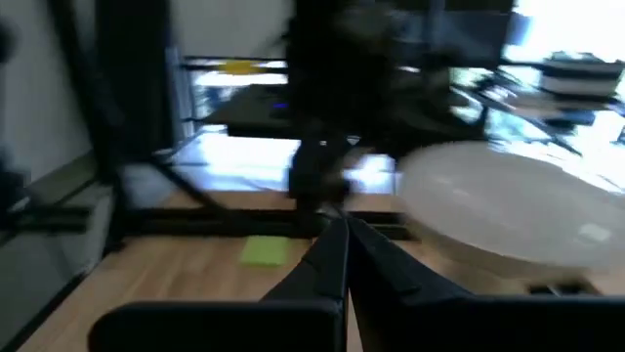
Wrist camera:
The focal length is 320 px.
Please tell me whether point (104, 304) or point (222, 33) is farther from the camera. point (222, 33)
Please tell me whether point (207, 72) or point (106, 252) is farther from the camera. point (207, 72)
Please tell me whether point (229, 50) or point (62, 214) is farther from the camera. point (229, 50)
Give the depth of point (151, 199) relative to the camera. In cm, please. 66.3
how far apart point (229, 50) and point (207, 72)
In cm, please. 28.8
